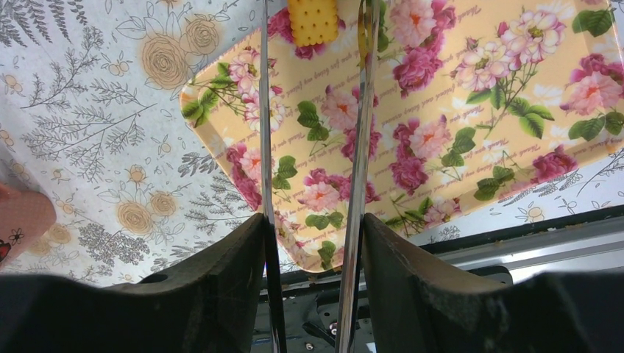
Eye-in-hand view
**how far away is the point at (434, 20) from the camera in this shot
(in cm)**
roughly 22.6 centimetres

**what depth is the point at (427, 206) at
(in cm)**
roughly 29.0 centimetres

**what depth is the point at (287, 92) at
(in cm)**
roughly 26.0 centimetres

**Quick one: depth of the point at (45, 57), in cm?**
roughly 27.6 centimetres

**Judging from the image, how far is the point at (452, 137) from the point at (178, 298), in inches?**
roughly 9.9 inches

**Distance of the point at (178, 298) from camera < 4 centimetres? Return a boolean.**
false

